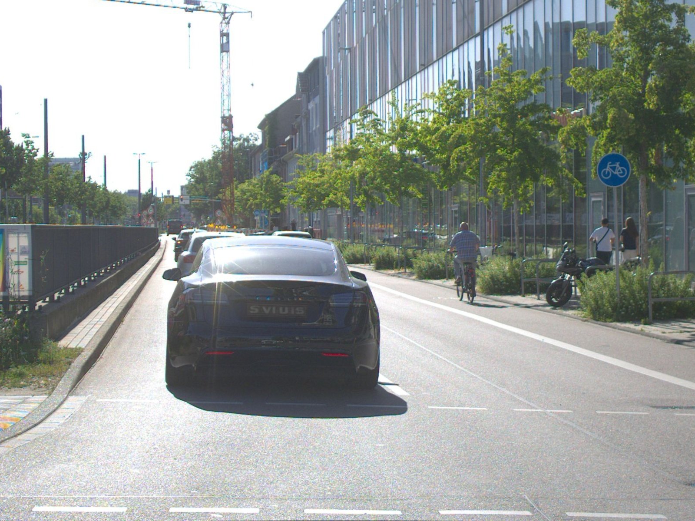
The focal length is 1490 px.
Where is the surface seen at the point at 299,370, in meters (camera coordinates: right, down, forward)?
(-0.40, 0.92, 12.59)

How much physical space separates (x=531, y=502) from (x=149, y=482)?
2.22 meters

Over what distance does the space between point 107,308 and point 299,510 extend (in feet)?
56.1

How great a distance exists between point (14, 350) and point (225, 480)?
6.64 m

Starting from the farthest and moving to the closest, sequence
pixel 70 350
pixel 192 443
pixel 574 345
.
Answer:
pixel 574 345, pixel 70 350, pixel 192 443

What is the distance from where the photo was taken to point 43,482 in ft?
28.2

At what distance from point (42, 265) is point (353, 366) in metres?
5.56

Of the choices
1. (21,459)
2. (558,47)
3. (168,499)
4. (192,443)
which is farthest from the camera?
(558,47)

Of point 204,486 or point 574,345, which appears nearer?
point 204,486

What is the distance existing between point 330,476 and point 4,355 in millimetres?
6581

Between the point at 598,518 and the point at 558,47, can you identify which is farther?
the point at 558,47

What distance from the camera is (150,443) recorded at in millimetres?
10335

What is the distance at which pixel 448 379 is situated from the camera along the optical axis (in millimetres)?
15893

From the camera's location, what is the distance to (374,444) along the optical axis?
1073 cm

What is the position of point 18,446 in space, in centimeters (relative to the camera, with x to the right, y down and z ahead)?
(-221, 124, 995)

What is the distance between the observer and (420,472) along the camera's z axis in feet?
30.9

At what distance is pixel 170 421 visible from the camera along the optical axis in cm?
1156

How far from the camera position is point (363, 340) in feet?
41.6

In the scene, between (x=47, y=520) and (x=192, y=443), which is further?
(x=192, y=443)

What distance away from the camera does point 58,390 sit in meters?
13.7

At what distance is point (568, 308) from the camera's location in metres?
30.4

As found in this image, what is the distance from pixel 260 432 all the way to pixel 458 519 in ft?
11.6

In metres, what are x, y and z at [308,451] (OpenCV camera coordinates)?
(-0.27, 1.29, 10.10)
